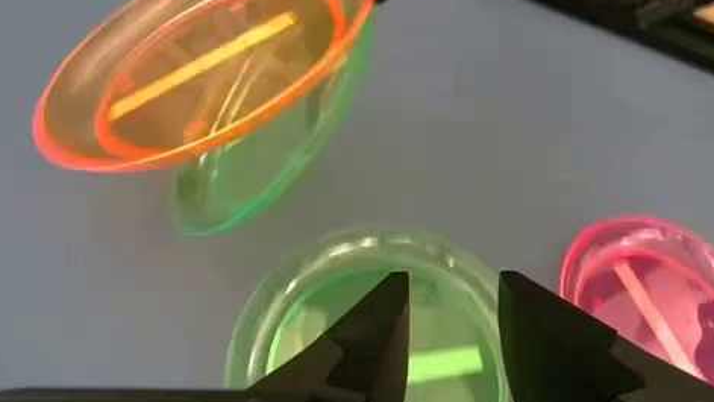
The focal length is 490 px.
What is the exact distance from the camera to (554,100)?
0.403m

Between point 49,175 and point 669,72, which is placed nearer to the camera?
point 49,175

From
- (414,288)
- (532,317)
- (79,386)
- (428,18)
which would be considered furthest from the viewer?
(428,18)

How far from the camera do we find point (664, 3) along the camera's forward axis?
471 mm

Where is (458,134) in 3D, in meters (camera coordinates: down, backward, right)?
(-0.049, -0.358, 0.076)

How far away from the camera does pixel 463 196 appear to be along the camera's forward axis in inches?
12.75

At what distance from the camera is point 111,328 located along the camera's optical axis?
0.243 meters

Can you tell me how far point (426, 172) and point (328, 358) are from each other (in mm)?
273

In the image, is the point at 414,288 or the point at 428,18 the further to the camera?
the point at 428,18

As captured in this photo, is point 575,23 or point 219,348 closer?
point 219,348

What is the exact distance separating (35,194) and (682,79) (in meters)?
0.542

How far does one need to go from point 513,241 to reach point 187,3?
22.7 centimetres

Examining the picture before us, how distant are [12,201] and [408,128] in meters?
0.237

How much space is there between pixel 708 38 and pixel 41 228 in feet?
2.071

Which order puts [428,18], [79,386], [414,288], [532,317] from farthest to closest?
[428,18], [414,288], [79,386], [532,317]

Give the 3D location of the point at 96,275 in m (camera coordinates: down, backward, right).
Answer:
(0.037, -0.257, -0.129)

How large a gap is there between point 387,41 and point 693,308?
30.2 cm

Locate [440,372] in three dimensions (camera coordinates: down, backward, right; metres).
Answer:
(0.089, -0.251, 0.044)

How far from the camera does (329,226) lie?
294mm

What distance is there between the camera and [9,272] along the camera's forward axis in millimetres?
252

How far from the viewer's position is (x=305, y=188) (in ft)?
1.011

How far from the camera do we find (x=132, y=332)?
0.798ft

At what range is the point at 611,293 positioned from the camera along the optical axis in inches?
11.69
